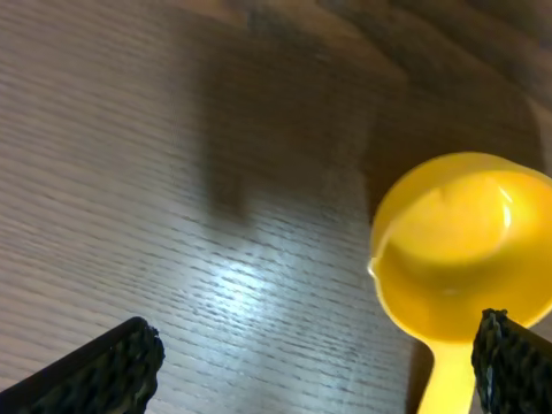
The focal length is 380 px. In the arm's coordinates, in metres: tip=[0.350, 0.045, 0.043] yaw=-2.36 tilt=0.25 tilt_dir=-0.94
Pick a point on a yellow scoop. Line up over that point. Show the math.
Yellow scoop: at (477, 248)
Spot straight below the gripper: (311, 266)
Error right in the image: about 0.064 m
Error up in the image: about 0.008 m
Image right, in the arm's axes = (cos(yaw), sin(yaw)) = (cos(-2.36), sin(-2.36)) = (-0.710, -0.704)
Image up, in the arm's axes = (-sin(yaw), cos(yaw)) = (0.704, -0.710)
Move = error right * image right + error up * image up = 0.064 * (-0.710, -0.704) + 0.008 * (0.704, -0.710) = (-0.040, -0.051) m
New position = tip + move = (0.350, 0.045) + (-0.040, -0.051) = (0.310, -0.006) m
Length of the move = sqrt((-0.040)^2 + (-0.051)^2) = 0.065 m
Lined up already (within 0.02 m)? 0.065 >= 0.02, so no
